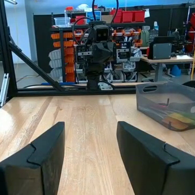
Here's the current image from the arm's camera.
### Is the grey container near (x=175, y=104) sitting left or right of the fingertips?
right

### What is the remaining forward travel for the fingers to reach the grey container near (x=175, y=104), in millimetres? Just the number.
308

